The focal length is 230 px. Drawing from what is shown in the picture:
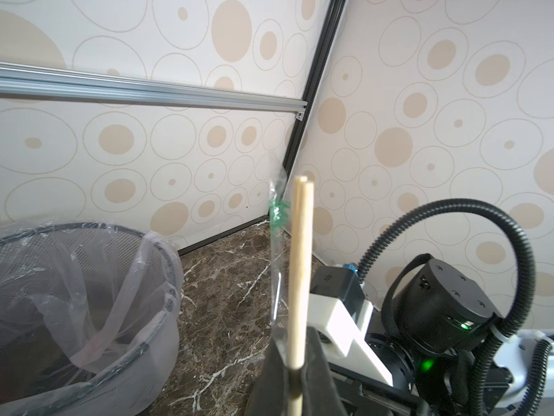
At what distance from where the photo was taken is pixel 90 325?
1.288 feet

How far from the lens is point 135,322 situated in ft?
1.30

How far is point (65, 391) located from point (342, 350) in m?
0.24

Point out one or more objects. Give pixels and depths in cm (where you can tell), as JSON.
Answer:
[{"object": "disposable chopsticks", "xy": [301, 270], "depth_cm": 6.2}, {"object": "mesh bin", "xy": [53, 228]}, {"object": "packaging", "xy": [276, 259]}]

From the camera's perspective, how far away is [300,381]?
69mm

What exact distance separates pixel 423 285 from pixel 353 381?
0.10 metres

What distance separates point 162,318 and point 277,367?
25.9 cm

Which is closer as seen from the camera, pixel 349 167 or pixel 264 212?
pixel 349 167

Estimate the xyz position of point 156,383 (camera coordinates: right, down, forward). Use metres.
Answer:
(-0.163, 0.224, 0.331)

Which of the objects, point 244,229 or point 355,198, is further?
point 244,229

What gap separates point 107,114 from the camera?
1.450 feet

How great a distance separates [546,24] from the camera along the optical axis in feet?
1.36

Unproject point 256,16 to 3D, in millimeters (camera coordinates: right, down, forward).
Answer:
(-43, -407, 533)

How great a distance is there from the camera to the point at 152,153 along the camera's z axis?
53.9 cm

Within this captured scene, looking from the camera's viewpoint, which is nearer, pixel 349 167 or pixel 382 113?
pixel 382 113

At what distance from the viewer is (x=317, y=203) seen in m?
0.88

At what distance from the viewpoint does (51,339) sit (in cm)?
39.2

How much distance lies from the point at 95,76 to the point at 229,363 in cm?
55.5
